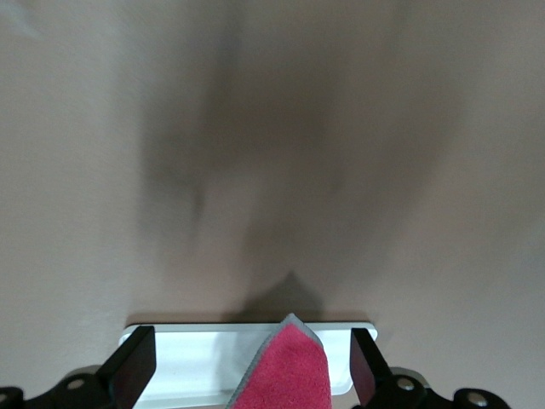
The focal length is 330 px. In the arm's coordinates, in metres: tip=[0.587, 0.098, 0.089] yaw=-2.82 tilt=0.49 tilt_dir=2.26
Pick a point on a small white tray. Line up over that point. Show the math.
Small white tray: at (187, 367)
Where the gripper would land: (236, 227)
Gap right in the image ~ -0.057 m
Gap up in the image ~ -0.145 m
Image right, in the arm's axes = (cos(yaw), sin(yaw)) = (cos(-2.82), sin(-2.82)) = (-0.949, -0.316)
Image up, in the arm's axes = (-sin(yaw), cos(yaw)) = (0.316, -0.949)
Move = gap right * image right + gap up * image up = -0.057 * (-0.949, -0.316) + (-0.145) * (0.316, -0.949) = (0.008, 0.156) m
Goal = tip + move = (0.587, 0.098) + (0.008, 0.156) = (0.595, 0.254) m
Distance to move = sqrt(0.008**2 + 0.156**2) = 0.156 m
Lined up already (within 0.02 m)? 0.156 >= 0.02, so no
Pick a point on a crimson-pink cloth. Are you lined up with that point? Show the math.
Crimson-pink cloth: at (293, 379)
Where the gripper would land: (236, 227)
Gap right in the image ~ 0.028 m
Gap up in the image ~ -0.088 m
Image right, in the arm's axes = (cos(yaw), sin(yaw)) = (cos(-2.82), sin(-2.82)) = (-0.949, -0.316)
Image up, in the arm's axes = (-sin(yaw), cos(yaw)) = (0.316, -0.949)
Move = gap right * image right + gap up * image up = 0.028 * (-0.949, -0.316) + (-0.088) * (0.316, -0.949) = (-0.054, 0.075) m
Goal = tip + move = (0.587, 0.098) + (-0.054, 0.075) = (0.533, 0.173) m
Distance to move = sqrt((-0.054)**2 + 0.075**2) = 0.092 m
Lined up (within 0.02 m)? 0.092 >= 0.02, so no
